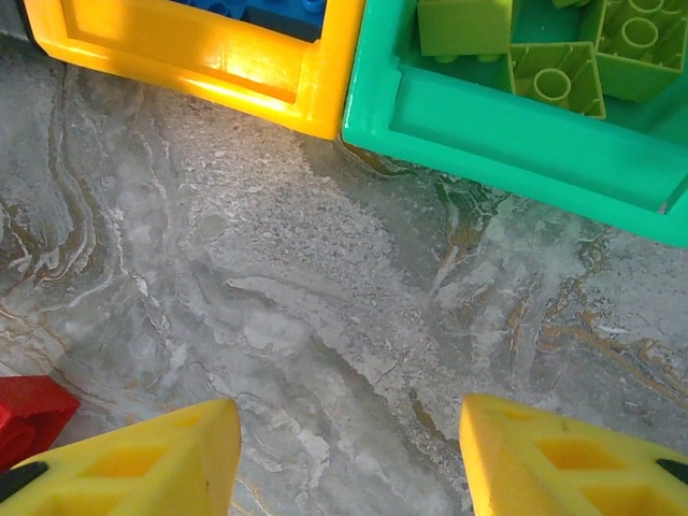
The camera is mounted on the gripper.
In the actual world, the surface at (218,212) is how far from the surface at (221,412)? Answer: around 10.5 centimetres
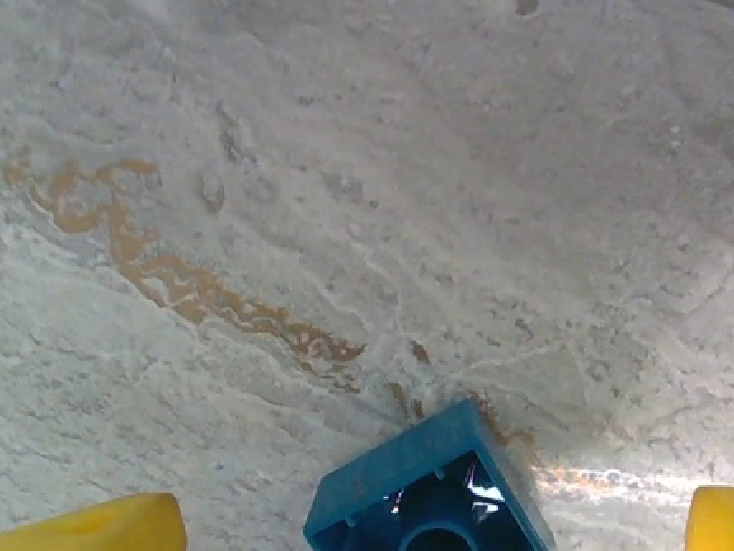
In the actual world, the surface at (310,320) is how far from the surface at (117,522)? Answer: around 4.9 centimetres
